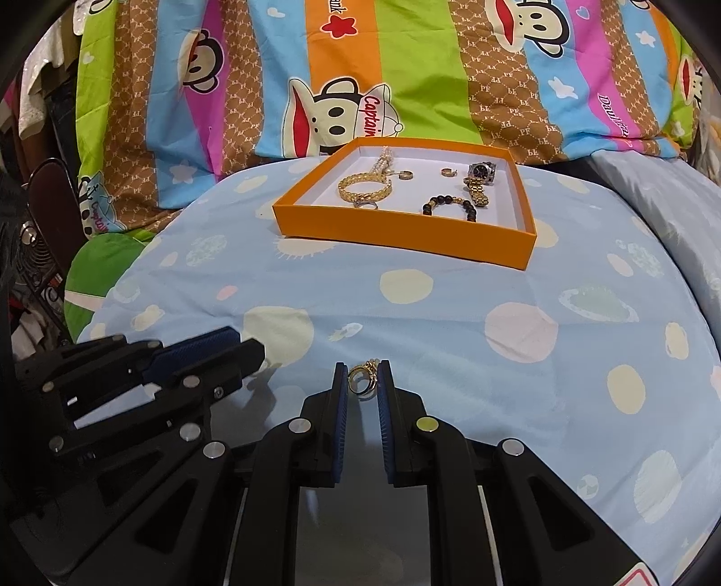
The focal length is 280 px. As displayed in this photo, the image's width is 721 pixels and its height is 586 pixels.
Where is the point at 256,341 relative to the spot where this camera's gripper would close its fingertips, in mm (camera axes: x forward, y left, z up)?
(0, 53, 18)

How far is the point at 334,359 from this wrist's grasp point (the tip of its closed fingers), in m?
0.029

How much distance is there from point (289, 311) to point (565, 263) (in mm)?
211

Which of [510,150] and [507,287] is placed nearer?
[507,287]

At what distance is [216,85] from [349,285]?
652mm

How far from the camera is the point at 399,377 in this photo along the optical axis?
0.140 metres

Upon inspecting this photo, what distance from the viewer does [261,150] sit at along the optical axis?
0.445m

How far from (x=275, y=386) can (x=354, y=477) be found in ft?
0.219

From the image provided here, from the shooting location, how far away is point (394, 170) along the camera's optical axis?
30.5cm

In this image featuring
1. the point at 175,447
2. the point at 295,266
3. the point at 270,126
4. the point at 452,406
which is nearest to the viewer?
the point at 175,447

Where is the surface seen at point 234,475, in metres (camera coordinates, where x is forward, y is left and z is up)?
(0.063, 0.036, -0.049)

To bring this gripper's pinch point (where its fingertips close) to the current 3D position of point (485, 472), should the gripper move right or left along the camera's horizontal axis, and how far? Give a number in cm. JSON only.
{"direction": "right", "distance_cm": 3.5}

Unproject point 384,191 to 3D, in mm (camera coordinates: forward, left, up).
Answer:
(265, -23, 113)

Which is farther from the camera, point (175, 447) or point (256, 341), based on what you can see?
point (256, 341)

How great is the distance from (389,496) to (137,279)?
33.1cm

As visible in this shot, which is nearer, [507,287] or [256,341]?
[256,341]

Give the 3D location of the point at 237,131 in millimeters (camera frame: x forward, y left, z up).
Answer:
(458, 258, 355)

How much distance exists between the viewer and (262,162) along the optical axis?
46.3 centimetres

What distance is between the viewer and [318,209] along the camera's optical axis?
0.206m

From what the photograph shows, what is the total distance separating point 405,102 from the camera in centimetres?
38.5

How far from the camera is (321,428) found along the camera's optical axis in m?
0.081

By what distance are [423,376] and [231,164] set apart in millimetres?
561

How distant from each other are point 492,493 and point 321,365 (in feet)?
0.364

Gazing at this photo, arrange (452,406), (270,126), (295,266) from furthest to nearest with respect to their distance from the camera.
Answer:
(270,126) → (295,266) → (452,406)

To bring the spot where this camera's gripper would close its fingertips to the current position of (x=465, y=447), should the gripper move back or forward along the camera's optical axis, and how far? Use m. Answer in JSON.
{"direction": "back", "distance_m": 0.062}

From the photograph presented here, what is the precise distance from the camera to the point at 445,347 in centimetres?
14.8

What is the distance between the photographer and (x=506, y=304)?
160 mm
